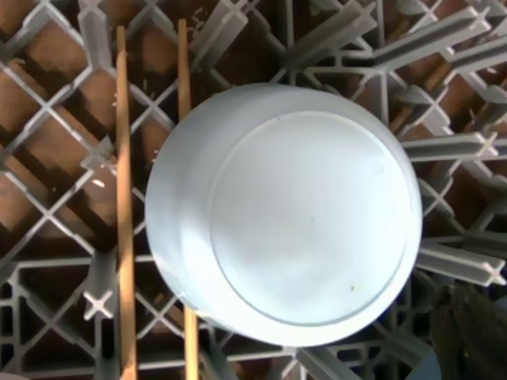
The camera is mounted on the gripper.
Q1. Estimate the real-world distance between the bowl seen at [284, 210] and the chopsticks seen at [122, 187].
[A] 17 cm
[B] 9 cm
A1. [B] 9 cm

Q2. Check whether the width of the bowl is under 30 cm.
[A] No
[B] Yes
A2. [B] Yes

Q3. Camera-to-bowl range?
[A] 17 cm
[B] 28 cm
A3. [A] 17 cm

